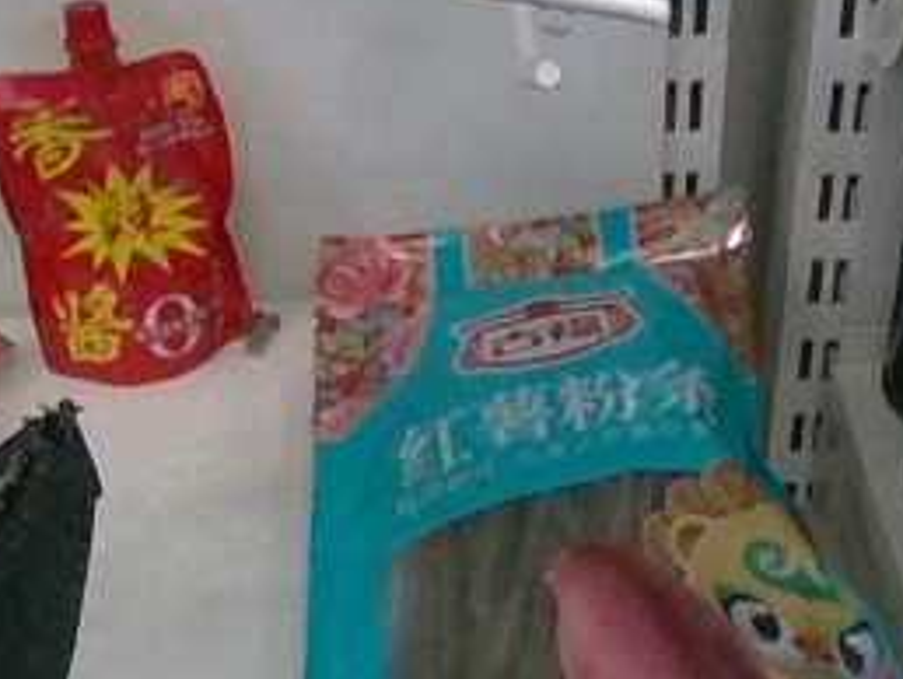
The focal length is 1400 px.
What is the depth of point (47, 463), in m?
0.091
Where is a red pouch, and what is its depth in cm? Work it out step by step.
Position in the image: (110, 155)
Endpoints: (11, 221), (230, 159)
Span in the image = √((230 - 11)² + (221 - 159)²) = 228 px
Real span ≈ 9.4 cm
Distance = focal length · real span / span in the image = 1400 · 9.4 / 228 = 57.7 cm
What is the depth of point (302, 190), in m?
0.646
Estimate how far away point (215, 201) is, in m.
0.605
